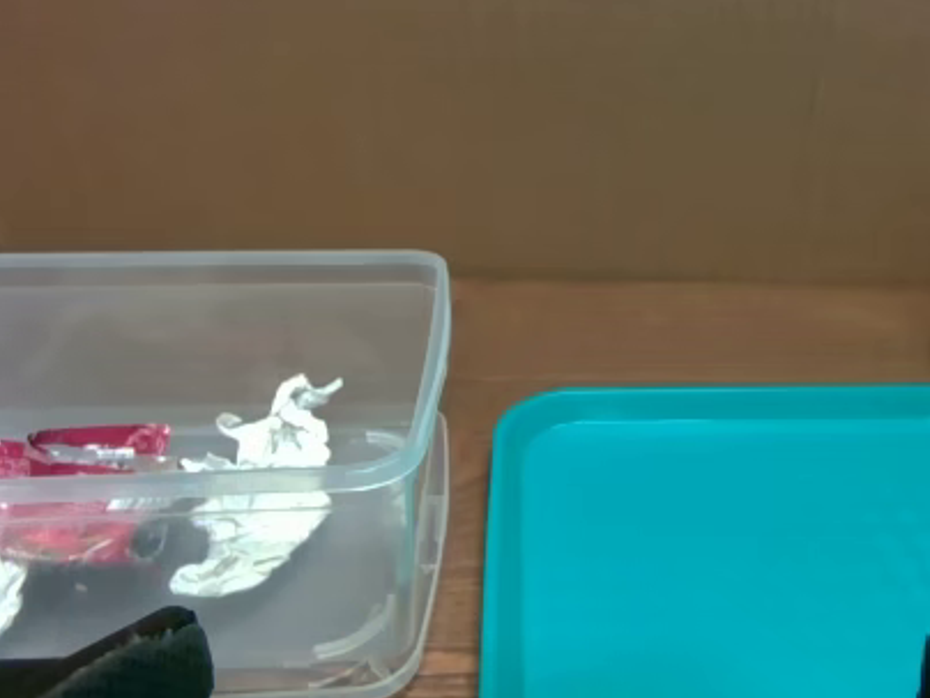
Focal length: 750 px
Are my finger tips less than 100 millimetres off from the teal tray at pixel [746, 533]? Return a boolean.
false

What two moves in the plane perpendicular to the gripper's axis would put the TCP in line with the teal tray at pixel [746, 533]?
right by 85 millimetres / down by 149 millimetres

